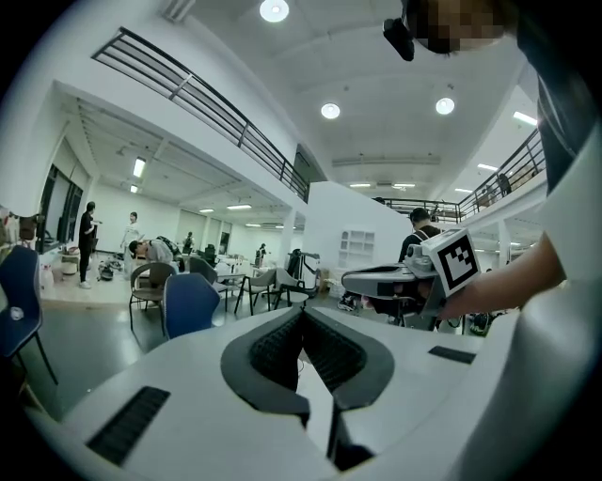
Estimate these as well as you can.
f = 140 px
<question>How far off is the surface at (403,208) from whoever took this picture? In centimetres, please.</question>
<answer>587.4cm</answer>
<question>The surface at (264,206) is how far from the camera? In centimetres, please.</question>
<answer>548.4cm</answer>
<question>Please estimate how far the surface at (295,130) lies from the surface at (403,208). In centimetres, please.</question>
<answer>579.3cm</answer>
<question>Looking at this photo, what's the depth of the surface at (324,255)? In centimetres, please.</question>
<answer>481.9cm</answer>
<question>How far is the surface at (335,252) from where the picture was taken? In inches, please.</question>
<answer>184.3in</answer>
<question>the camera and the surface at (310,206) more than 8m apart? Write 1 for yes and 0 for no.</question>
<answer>0</answer>
